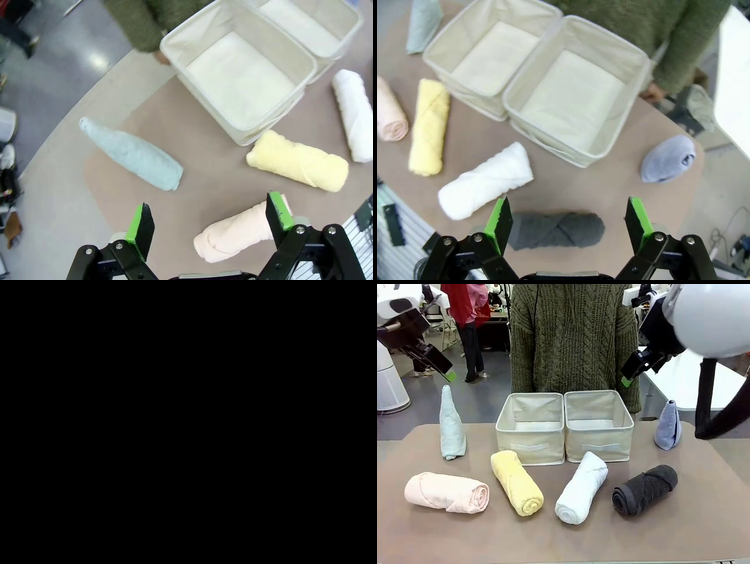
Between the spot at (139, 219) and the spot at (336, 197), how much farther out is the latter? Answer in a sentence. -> Measured from the camera, the spot at (336, 197) sits behind the spot at (139, 219) by 28.7cm.
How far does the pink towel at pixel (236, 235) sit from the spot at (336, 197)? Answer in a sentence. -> The distance from the spot at (336, 197) to the pink towel at pixel (236, 235) is 26.9cm.
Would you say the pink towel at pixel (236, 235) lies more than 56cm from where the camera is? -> nope
